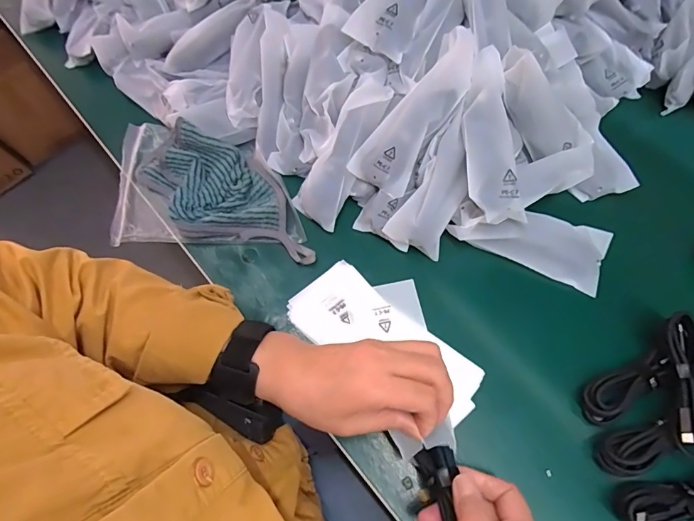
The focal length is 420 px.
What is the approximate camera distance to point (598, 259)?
39.5 cm

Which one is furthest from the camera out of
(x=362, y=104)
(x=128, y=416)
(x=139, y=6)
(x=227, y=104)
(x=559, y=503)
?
(x=139, y=6)

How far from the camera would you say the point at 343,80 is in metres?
0.422

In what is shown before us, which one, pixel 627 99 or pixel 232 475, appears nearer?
pixel 232 475

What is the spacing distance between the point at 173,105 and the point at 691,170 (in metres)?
0.584

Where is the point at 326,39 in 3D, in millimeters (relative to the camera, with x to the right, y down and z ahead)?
(-20, -220, 422)

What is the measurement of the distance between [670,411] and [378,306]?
25.7cm

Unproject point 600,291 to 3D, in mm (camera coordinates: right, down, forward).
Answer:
(244, 29, 397)

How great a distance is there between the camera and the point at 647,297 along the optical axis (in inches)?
15.70

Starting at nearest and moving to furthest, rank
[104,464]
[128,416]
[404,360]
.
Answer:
[104,464], [128,416], [404,360]

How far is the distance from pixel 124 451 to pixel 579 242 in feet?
1.302

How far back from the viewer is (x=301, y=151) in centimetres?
45.2

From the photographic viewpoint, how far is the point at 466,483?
29.0 centimetres

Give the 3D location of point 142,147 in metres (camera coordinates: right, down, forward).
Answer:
(-0.235, -0.130, 0.490)

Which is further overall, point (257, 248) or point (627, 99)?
point (627, 99)

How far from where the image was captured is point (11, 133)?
52.61 inches

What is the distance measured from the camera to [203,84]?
47.5cm

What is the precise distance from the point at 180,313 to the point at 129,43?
37.0 centimetres

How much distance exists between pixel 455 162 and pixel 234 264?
23.9 cm

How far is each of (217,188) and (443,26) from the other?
275 mm

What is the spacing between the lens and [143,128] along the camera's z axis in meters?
0.497

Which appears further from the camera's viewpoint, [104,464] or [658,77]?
[658,77]

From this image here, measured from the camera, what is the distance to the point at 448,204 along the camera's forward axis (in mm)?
398
